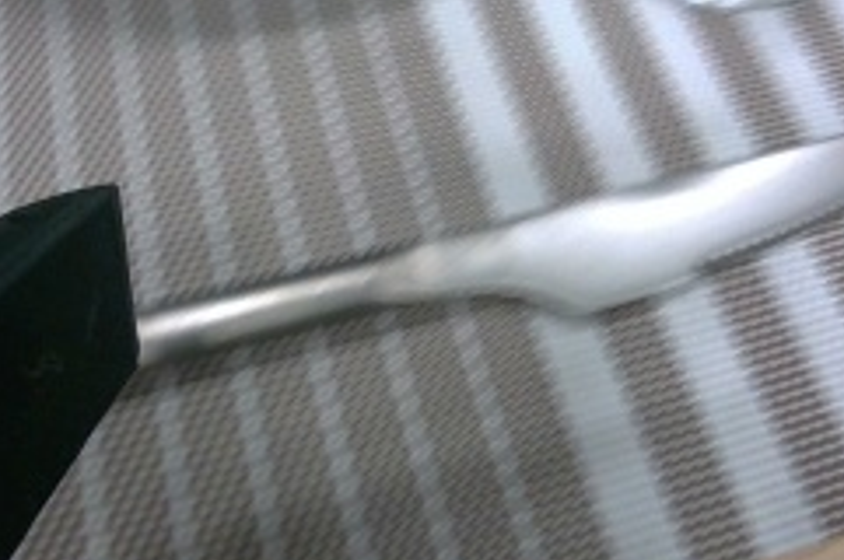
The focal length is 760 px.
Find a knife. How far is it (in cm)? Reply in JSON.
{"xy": [604, 246], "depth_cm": 13.8}
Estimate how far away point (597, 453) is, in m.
0.12
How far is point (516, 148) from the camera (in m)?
0.15
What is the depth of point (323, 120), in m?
0.15
